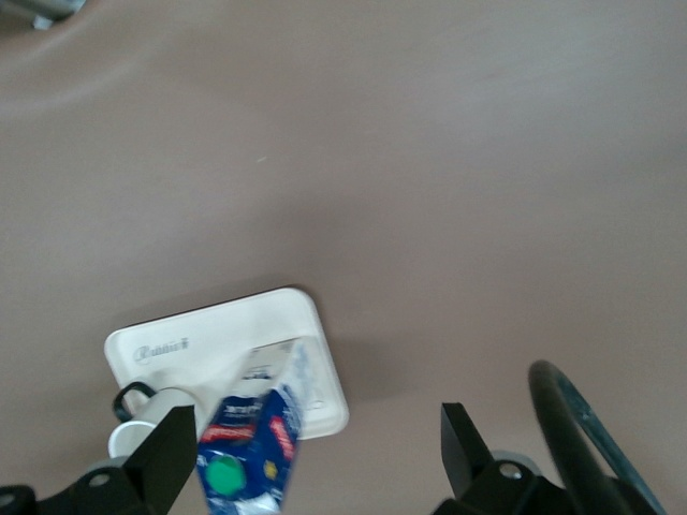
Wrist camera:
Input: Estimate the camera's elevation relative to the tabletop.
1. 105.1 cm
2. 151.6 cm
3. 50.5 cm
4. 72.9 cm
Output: 3. 50.5 cm
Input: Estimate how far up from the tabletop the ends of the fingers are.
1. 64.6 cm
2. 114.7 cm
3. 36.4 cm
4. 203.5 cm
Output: 3. 36.4 cm
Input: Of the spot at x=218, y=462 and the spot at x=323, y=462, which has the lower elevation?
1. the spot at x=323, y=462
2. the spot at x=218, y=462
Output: 1. the spot at x=323, y=462
